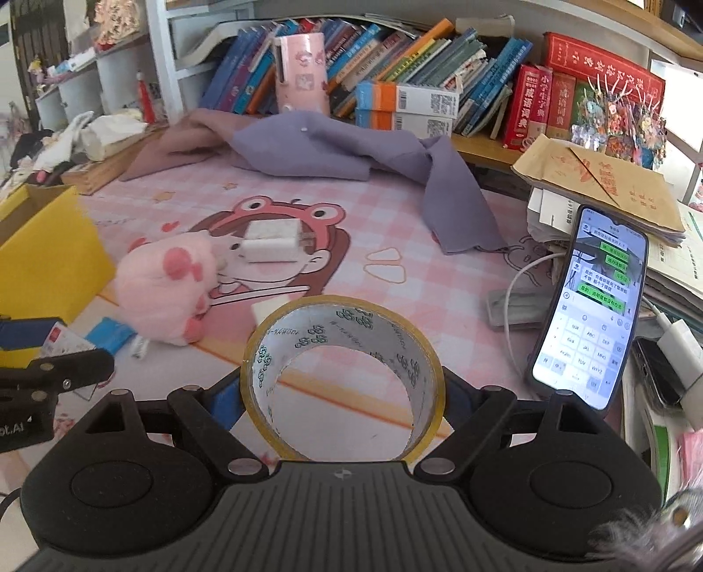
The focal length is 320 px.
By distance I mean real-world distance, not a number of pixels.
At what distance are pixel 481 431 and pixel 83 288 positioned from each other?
373mm

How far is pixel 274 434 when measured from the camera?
0.327 ft

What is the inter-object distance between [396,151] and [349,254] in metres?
0.173

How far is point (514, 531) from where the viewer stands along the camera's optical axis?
36 millimetres

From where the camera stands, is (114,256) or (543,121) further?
(543,121)

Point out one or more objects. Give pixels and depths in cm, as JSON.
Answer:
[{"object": "yellowish tape roll", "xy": [343, 378], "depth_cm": 22.3}, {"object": "lit phone", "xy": [589, 308], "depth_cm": 19.0}, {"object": "purple cloth", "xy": [351, 149], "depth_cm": 40.9}]

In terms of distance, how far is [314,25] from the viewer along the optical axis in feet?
1.380

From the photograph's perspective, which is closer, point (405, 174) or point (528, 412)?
point (528, 412)

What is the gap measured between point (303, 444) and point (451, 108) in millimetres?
446

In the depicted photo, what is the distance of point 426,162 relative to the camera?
37.7 centimetres

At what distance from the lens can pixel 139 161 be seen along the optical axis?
0.491 metres

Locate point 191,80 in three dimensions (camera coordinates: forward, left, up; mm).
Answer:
(548, 321, 458)

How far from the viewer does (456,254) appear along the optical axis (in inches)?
12.30

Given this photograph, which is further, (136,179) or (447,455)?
(136,179)

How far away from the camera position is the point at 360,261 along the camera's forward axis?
0.309m

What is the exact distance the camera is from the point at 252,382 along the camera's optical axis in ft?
0.380

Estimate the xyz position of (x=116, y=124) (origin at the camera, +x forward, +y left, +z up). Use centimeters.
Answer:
(45.0, 42.2, 31.7)

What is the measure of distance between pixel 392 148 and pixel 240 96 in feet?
1.273
